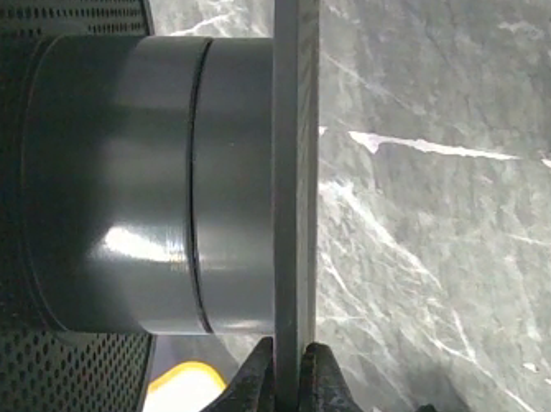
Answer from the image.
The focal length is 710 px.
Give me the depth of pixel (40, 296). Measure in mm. Somewhere near 160 millimetres.
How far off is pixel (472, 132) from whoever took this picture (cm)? I'd say 30.9 centimetres.
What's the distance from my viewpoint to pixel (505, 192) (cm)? Its depth is about 30.4 centimetres.
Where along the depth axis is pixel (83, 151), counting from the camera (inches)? Around 6.1 inches.
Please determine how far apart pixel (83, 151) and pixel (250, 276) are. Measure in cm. About 4.4 centimetres, straight-line.
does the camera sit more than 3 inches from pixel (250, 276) yes
